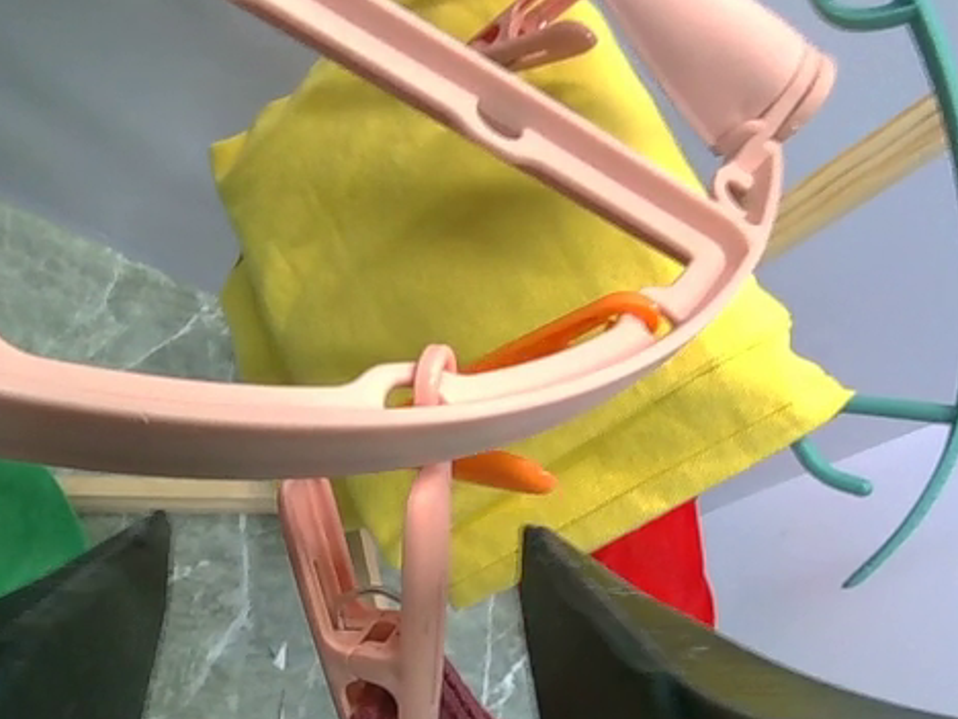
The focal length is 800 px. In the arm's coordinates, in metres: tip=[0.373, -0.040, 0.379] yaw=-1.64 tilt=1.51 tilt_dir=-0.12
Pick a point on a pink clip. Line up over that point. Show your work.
Pink clip: at (527, 37)
Going straight down, the gripper lands at: (344, 538)
Offset right in the image: about 0.056 m
Offset up in the image: about 0.213 m
Image right, in the arm's axes = (cos(yaw), sin(yaw)) = (cos(-1.64), sin(-1.64)) = (-0.069, -0.998)
Image up, in the arm's axes = (-sin(yaw), cos(yaw)) = (0.998, -0.069)
Move = offset right * image right + offset up * image up = 0.056 * (-0.069, -0.998) + 0.213 * (0.998, -0.069) = (0.209, -0.071) m
New position = tip + move = (0.373, -0.040) + (0.209, -0.071) = (0.582, -0.111) m
Length of the move = sqrt(0.209^2 + (-0.071)^2) = 0.221 m
Lined up to begin with (within 0.02 m)? 0.221 >= 0.02, so no
